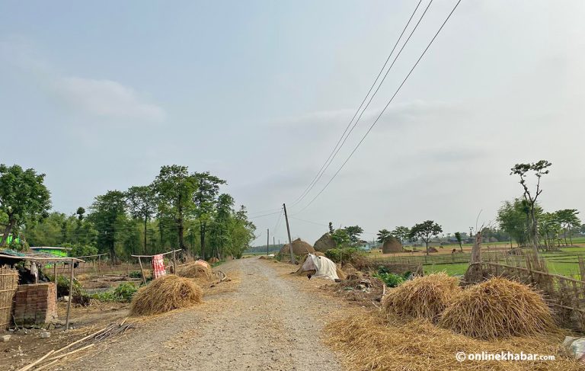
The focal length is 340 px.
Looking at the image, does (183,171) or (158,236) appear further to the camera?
(158,236)

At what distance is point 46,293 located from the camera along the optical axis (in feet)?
31.3

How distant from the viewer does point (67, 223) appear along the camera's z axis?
50.6 metres

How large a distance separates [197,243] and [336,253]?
40795 mm

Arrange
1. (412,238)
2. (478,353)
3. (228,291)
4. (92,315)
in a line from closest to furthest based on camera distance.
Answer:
(478,353) → (92,315) → (228,291) → (412,238)

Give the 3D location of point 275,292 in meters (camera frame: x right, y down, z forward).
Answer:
(-0.67, 4.14, 13.40)

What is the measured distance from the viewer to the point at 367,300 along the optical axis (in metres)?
10.3

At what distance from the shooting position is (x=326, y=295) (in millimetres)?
12055

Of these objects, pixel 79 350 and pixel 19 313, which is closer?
pixel 79 350

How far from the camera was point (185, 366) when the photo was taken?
17.0 feet

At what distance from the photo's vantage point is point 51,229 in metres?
48.9

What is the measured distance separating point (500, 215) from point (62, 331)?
60.4m

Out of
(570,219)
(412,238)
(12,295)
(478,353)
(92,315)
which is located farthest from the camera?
(412,238)

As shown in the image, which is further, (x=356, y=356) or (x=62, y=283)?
(x=62, y=283)

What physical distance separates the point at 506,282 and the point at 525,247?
2085 millimetres

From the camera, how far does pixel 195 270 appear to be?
783 inches

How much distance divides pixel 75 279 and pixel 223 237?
35498 mm

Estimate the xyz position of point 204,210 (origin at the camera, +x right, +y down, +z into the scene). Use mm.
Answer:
(-12144, 3470, 47594)

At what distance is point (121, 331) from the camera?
7809 millimetres

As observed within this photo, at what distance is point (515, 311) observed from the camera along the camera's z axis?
584 centimetres

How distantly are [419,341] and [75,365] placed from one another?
18.2ft

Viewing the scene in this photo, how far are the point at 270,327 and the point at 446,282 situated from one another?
13.0ft

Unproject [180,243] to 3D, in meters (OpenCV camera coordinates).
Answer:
(-11.75, 6.05, 36.06)
